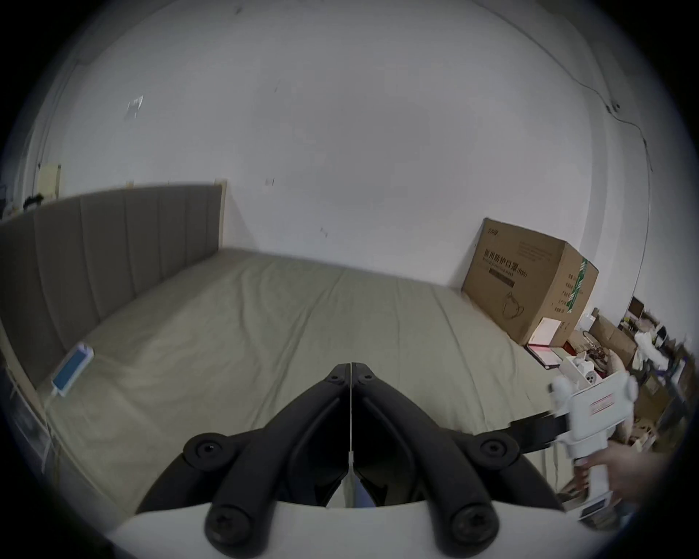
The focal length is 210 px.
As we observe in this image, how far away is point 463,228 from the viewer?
3.611 feet

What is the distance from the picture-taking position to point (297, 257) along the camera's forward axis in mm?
1116

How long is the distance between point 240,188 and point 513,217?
5.601ft

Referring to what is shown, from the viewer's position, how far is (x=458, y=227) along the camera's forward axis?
109.7 centimetres

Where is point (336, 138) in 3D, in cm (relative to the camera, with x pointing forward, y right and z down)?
(88.9, -6.7, -72.2)

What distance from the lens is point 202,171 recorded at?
0.884 m

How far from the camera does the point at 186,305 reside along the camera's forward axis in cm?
48.8

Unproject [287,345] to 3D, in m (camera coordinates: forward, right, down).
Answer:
(0.465, -0.150, 0.156)

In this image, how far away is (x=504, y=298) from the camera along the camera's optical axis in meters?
0.855

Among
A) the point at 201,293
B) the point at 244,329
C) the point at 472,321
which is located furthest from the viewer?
the point at 472,321

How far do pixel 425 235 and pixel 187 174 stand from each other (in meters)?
1.459

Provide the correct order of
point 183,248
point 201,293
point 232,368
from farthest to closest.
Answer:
1. point 183,248
2. point 201,293
3. point 232,368

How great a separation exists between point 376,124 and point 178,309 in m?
1.164

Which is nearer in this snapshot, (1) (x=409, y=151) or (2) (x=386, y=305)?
(2) (x=386, y=305)

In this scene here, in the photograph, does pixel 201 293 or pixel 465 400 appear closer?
pixel 465 400

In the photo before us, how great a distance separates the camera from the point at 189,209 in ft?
2.171

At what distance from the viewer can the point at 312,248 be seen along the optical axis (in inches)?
43.54

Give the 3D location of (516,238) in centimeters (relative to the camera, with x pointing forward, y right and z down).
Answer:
(82.0, 84.7, -21.4)

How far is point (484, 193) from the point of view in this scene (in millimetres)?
1016

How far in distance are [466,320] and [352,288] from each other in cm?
52.5

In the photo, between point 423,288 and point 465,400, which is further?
point 423,288

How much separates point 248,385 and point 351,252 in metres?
0.892

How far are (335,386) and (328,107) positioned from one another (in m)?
1.194
